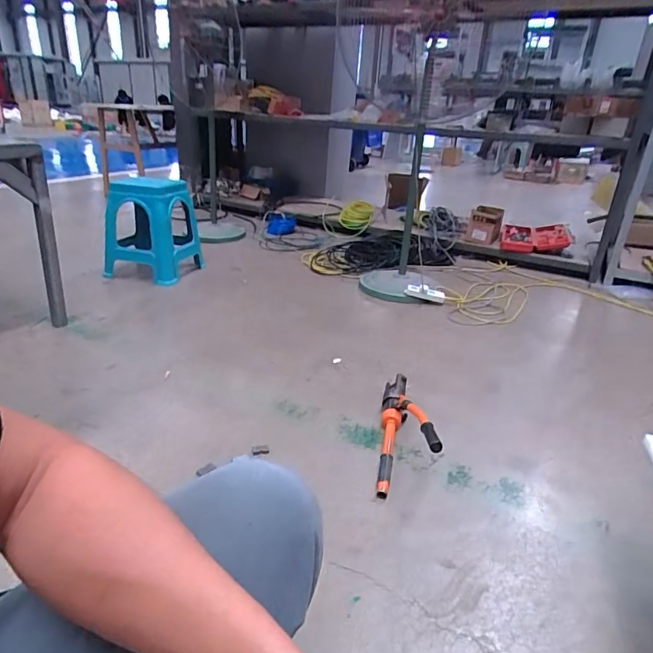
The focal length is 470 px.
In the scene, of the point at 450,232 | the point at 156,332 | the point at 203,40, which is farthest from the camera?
the point at 450,232

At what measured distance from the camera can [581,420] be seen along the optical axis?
1.383 meters

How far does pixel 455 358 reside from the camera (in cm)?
161.9

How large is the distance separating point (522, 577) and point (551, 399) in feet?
2.269

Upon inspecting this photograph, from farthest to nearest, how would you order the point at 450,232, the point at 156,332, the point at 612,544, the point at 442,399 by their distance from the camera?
1. the point at 450,232
2. the point at 156,332
3. the point at 442,399
4. the point at 612,544

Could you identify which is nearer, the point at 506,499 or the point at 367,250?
the point at 506,499

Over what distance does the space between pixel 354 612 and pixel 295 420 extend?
0.565 m

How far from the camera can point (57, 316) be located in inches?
65.70

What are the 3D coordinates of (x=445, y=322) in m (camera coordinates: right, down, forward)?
(0.483, -0.017, 1.932)

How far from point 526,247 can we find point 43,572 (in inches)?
104.50

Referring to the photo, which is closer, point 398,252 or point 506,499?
point 506,499

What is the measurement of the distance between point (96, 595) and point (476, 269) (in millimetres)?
2552

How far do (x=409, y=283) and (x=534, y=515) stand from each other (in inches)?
49.11

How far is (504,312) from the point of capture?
205.3cm

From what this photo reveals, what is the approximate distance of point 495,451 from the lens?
1.237 metres

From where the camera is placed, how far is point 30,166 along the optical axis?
1460mm

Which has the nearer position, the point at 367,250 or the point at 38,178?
the point at 38,178

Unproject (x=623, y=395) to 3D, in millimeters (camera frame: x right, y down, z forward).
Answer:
(922, 213, 1469)

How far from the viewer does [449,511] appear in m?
1.037

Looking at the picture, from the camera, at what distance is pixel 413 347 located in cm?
170.6

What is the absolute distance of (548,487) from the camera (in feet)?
3.660

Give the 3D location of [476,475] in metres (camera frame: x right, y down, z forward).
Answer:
(0.361, 0.357, 1.136)

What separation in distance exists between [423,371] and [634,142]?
183.8 centimetres
